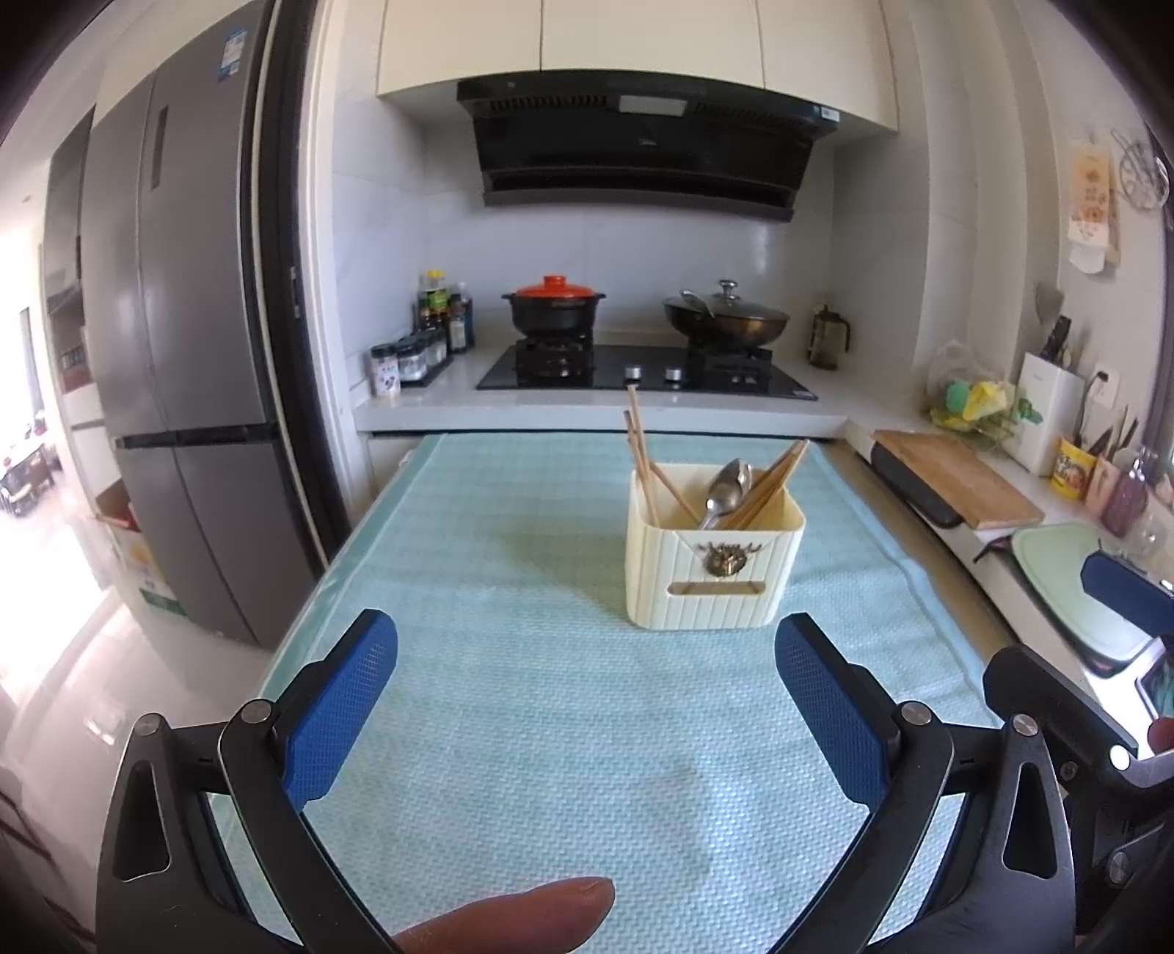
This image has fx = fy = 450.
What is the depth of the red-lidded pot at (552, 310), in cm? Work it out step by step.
True size ≈ 19.7 cm
Opposite edges: (511, 306), (596, 306)
Size in pixels = 596 - 511 = 85 px
Distance = focal length * true size / size in pixels = 450 * 19.7 / 85 = 104.3 cm
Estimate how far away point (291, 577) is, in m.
0.985
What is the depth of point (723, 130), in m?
0.845
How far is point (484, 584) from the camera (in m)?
0.496
